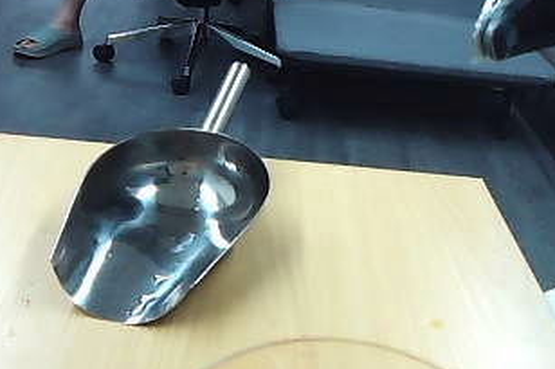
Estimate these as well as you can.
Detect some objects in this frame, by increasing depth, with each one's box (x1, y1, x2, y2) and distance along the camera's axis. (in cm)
- metal scoop: [50, 63, 268, 324], 57.6 cm
- green slipper: [13, 25, 83, 58], 314.0 cm

